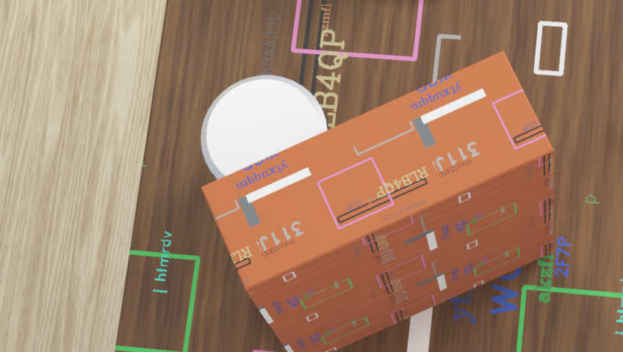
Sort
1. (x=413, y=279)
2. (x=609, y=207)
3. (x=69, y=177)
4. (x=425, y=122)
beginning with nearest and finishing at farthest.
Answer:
(x=425, y=122)
(x=413, y=279)
(x=609, y=207)
(x=69, y=177)

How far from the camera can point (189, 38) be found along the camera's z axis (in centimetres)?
125.4

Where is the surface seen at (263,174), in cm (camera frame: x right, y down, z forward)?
(-2.5, -0.1, 99.7)

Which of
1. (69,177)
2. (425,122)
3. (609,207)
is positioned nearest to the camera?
(425,122)

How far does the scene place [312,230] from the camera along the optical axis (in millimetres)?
985

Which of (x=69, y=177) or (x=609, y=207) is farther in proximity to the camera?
(x=69, y=177)

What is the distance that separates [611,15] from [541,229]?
0.18 m

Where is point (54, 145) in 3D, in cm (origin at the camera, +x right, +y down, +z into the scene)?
(-25.5, -3.0, 191.7)

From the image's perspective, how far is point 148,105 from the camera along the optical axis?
1.92 m

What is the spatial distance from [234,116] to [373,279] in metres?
0.13

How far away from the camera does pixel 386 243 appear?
3.317 ft

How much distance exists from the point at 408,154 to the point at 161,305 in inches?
10.81

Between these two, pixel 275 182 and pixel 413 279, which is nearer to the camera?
pixel 275 182

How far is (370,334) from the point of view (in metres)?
1.18

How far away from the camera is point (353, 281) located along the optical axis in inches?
41.45

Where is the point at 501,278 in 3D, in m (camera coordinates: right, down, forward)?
(0.117, 0.063, 1.184)

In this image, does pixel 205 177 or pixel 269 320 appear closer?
pixel 269 320

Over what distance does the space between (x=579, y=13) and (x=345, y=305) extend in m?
0.27

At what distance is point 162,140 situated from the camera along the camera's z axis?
123.6 cm

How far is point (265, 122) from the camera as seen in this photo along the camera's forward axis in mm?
1114

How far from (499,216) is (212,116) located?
18.2 centimetres

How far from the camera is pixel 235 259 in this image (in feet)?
3.23

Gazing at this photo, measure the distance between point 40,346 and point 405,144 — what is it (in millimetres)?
940
